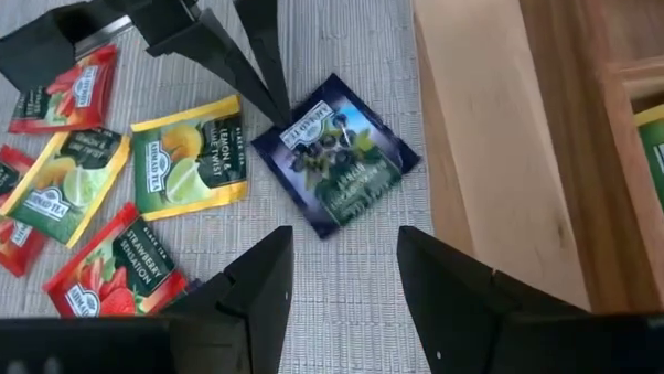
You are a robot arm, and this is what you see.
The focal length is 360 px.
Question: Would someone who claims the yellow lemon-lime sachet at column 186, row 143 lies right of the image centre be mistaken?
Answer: Yes.

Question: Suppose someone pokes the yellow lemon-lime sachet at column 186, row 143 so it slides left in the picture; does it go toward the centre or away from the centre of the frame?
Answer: Away from the centre.

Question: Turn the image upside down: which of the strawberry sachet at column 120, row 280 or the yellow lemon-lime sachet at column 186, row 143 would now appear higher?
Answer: The strawberry sachet.

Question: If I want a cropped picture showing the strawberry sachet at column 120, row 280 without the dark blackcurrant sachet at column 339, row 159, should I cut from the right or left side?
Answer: Right.

